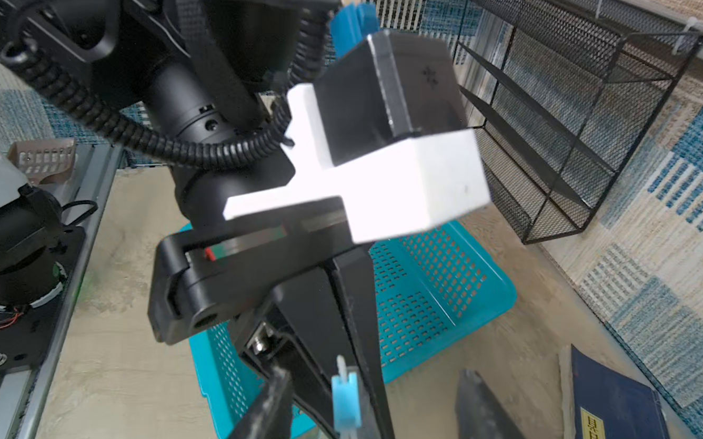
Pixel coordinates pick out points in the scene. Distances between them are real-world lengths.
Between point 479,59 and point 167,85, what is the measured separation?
0.580m

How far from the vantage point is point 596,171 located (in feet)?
1.757

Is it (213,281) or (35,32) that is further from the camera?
(35,32)

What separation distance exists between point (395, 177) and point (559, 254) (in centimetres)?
67.7

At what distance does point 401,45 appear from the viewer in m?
0.077

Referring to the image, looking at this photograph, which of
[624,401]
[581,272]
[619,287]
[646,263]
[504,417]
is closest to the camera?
[504,417]

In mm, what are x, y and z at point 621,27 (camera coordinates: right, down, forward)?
(371, -247, 445)

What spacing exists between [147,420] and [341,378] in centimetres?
36.1

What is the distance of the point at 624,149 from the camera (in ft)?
1.656

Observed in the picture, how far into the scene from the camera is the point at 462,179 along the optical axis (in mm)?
86

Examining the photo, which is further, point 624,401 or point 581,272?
point 581,272

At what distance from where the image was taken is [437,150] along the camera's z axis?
82 millimetres

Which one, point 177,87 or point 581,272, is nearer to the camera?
point 177,87

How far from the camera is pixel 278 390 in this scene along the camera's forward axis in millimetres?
89

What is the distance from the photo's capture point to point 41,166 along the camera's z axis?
0.601 meters

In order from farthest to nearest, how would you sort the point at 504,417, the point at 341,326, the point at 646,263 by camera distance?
1. the point at 646,263
2. the point at 341,326
3. the point at 504,417

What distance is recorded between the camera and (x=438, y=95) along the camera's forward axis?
0.276 ft

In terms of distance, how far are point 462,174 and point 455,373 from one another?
438mm

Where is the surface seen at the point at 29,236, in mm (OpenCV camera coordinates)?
(-334, 14, 397)

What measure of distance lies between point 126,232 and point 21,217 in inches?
6.81

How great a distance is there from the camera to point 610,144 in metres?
0.526

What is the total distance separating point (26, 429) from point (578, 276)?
2.472 ft

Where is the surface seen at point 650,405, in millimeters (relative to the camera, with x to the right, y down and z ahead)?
(392, 225, 454)
